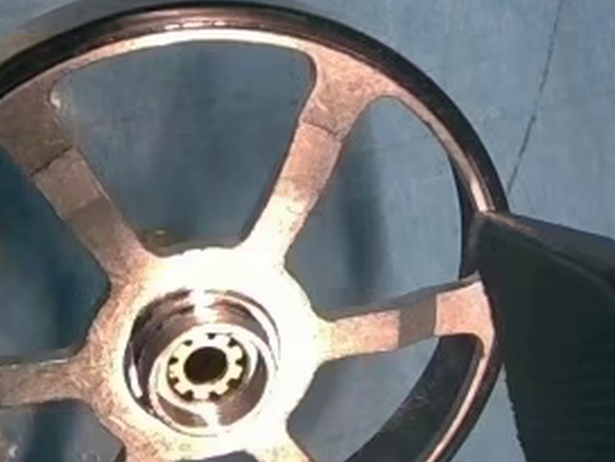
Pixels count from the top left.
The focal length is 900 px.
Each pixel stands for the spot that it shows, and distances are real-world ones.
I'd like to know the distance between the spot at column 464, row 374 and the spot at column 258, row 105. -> Around 4.9 centimeters.
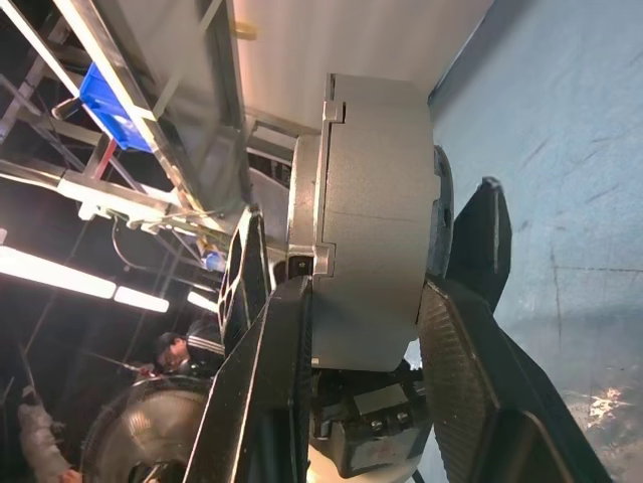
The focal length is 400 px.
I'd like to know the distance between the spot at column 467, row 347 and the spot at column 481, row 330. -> Around 0.5 centimeters.
